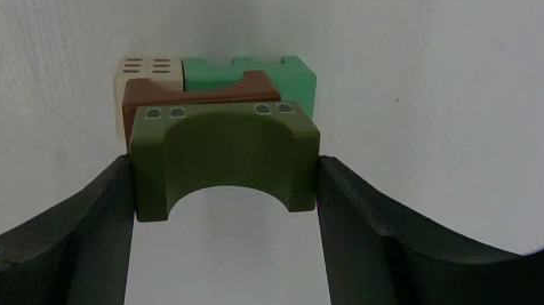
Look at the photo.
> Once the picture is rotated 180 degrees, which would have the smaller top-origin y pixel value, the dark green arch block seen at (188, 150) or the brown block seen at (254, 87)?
The dark green arch block
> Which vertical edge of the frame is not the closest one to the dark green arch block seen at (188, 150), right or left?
Right
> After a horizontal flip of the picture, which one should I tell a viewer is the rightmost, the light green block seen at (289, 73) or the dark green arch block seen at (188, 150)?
The dark green arch block
